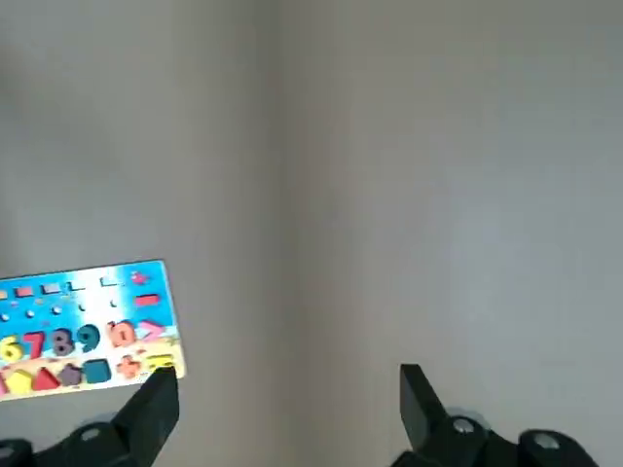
In camera coordinates, the spot at pixel (314,271) has a depth of 53.0 centimetres.
The depth offset of the spot at pixel (321,220) relative to the spot at pixel (71,449) is 42.8 centimetres.
The range from the camera to the spot at pixel (60,289) is 52.5 centimetres.
As far as I can tell, the spot at pixel (99,15) is 47.3 centimetres from the camera.
Along the camera's viewing axis, the spot at pixel (22,215) is 51.2 centimetres out.
Along the camera's viewing axis, the spot at pixel (155,230) is 51.8 centimetres out.
